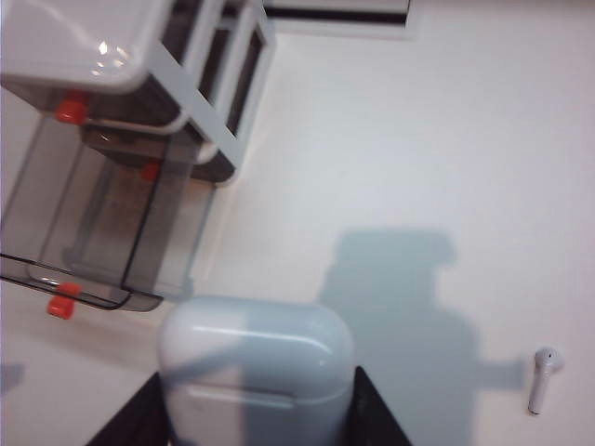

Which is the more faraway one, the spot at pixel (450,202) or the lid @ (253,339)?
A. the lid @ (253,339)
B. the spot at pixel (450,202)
B
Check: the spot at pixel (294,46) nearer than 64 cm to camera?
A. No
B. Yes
B
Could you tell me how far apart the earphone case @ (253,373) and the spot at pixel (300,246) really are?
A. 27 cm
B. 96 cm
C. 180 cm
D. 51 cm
A
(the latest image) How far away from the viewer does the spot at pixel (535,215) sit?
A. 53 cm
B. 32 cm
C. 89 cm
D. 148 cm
B
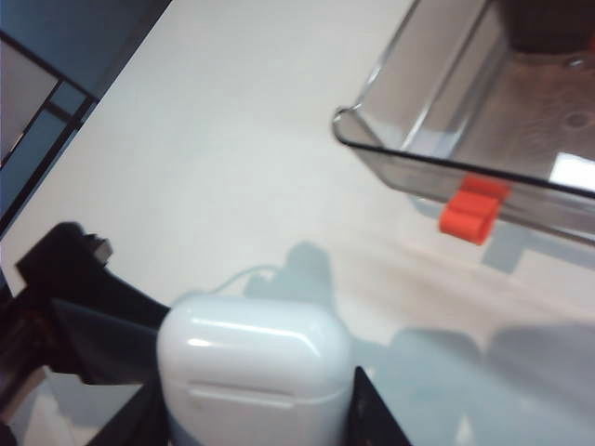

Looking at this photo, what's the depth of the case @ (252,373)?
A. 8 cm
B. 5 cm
A
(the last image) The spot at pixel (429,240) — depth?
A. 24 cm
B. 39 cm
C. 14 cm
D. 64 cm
A
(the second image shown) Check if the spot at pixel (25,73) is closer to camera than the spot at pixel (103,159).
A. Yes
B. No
B
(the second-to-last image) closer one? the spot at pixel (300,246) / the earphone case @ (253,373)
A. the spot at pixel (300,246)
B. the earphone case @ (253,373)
B
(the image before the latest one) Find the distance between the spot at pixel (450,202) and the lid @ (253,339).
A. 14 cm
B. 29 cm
B
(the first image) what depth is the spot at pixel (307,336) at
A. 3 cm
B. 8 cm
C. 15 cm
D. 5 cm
B
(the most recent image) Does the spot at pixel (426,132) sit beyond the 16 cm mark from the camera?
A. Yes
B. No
A
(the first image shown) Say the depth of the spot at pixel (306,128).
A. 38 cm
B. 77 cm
A
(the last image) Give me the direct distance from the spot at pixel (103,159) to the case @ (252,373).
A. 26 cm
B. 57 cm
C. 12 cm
B
